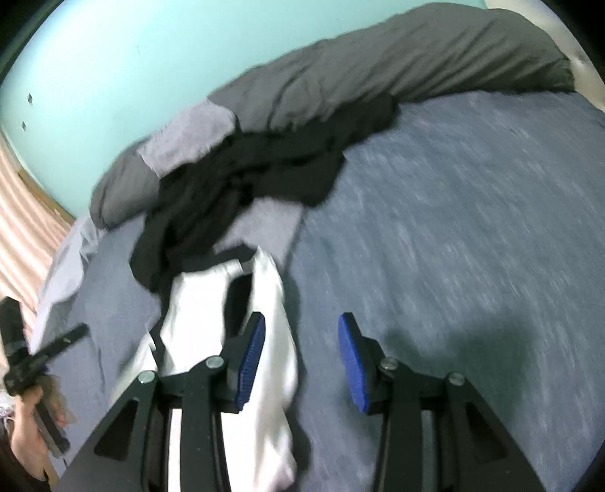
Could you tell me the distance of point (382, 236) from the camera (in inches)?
8.86

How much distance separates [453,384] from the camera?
0.060 m

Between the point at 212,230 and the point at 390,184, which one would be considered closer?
the point at 390,184

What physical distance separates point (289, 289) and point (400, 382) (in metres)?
0.178

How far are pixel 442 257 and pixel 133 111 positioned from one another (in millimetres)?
1147

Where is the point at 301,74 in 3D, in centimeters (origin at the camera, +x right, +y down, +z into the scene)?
(-0.2, -41.5, 39.2)

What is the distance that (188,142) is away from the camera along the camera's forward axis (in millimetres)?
432

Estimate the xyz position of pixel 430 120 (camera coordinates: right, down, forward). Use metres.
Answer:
(0.218, -0.241, 0.300)

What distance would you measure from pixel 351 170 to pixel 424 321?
0.769 feet

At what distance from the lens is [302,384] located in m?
0.173

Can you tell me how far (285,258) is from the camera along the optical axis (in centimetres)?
26.1

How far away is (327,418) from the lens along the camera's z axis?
147 mm

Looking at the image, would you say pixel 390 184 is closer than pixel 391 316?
No

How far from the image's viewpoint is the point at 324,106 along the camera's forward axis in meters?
0.392

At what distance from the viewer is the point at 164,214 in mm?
330

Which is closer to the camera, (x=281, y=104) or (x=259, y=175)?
(x=259, y=175)

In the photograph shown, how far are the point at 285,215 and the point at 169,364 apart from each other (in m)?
0.237

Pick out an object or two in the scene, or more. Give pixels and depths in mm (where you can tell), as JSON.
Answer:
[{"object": "pale sheet", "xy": [64, 265]}, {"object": "black garment", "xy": [235, 181], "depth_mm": 322}, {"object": "white garment", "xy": [272, 370], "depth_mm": 165}]
